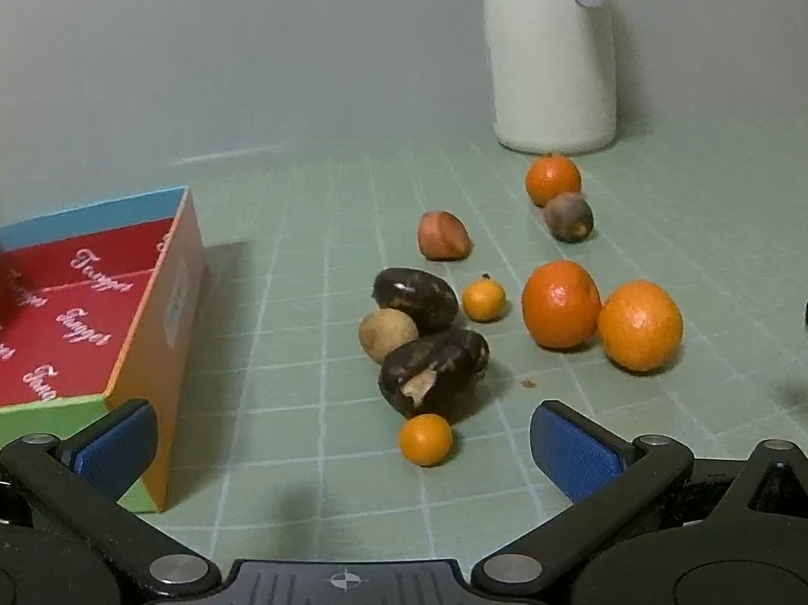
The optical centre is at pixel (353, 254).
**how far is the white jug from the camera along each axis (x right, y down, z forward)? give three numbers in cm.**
18.4, -20.0, 45.3

